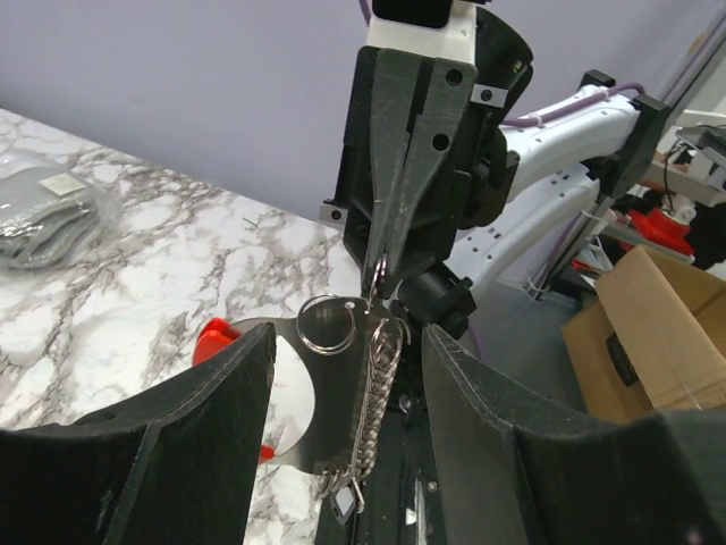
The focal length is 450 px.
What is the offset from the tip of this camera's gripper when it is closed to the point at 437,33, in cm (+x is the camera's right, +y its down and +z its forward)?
(4.3, -14.6, 8.0)

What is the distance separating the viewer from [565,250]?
80.2cm

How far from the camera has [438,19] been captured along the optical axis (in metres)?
0.226

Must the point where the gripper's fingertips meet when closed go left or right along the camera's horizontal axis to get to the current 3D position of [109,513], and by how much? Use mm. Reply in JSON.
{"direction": "left", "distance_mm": 28}

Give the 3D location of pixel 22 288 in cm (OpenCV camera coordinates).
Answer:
(-37.7, 1.2, 48.1)

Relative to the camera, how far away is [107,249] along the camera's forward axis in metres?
0.568

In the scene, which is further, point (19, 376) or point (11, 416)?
point (19, 376)

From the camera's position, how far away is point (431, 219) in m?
0.231

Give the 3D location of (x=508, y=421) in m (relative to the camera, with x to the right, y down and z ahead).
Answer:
(0.023, 0.023, 0.070)

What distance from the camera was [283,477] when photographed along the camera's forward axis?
1.390 ft

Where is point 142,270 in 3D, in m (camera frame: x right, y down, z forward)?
(-0.284, -0.009, 0.561)

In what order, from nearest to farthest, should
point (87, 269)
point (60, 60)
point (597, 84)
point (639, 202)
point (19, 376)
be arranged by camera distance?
point (19, 376), point (597, 84), point (87, 269), point (60, 60), point (639, 202)

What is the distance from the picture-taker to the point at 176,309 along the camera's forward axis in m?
0.534

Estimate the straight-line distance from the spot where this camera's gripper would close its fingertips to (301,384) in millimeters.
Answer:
386

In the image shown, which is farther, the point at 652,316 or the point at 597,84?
the point at 652,316

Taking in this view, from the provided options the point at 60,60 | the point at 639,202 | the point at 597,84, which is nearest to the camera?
the point at 597,84

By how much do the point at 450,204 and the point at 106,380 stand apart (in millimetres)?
388

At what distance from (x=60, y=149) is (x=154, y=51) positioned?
0.703ft

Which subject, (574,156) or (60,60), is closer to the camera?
(574,156)

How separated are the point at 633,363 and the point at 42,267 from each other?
28.32 inches

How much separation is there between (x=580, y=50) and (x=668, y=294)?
36.2 centimetres

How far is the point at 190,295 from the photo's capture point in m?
0.558

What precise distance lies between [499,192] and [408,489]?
0.312 m

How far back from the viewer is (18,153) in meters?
0.644

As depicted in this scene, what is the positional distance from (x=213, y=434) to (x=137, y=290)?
0.510 m

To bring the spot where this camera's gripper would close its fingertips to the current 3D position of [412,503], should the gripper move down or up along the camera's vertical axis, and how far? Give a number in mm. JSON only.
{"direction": "down", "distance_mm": 211}

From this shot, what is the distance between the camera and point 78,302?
1.619 ft
